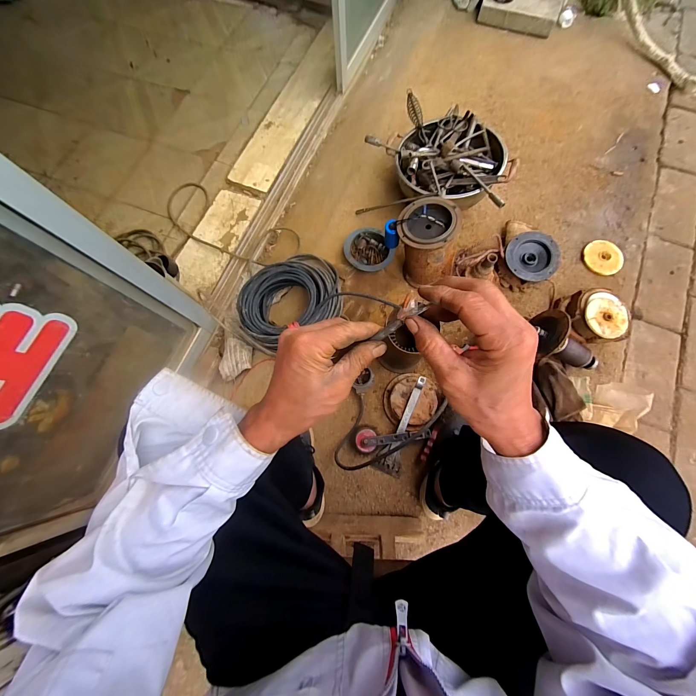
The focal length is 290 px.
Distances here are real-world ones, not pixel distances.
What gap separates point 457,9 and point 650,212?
1.118m

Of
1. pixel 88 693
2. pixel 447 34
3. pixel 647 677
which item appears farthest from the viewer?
pixel 447 34

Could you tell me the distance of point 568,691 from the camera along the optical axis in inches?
8.63

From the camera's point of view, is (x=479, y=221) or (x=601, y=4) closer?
(x=479, y=221)

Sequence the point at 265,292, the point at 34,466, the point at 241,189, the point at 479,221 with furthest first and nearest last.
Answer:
the point at 241,189
the point at 479,221
the point at 265,292
the point at 34,466

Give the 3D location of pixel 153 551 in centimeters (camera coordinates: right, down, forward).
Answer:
(-16.4, 17.2, 24.7)

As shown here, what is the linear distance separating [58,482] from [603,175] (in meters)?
1.716

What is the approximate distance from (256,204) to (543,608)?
115.9 cm

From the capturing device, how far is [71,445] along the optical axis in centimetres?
61.5

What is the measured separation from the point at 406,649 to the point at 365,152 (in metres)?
1.198

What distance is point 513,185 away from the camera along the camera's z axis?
95.1cm

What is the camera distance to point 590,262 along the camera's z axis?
87.0 centimetres

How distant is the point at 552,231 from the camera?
35.28 inches

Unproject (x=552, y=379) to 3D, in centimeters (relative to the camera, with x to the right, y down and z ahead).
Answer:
(43.0, 6.7, 61.2)

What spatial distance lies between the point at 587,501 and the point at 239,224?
1.088 meters

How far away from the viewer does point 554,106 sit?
1.043 meters

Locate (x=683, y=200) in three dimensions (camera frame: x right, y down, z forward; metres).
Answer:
(1.064, -0.468, 0.925)

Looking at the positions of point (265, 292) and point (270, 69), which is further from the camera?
point (270, 69)

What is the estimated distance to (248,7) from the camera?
130.2 cm

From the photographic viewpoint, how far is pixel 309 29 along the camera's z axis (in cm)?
126.1

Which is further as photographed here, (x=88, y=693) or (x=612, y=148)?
(x=612, y=148)

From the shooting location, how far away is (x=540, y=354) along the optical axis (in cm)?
72.3

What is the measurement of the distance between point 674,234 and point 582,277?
344mm
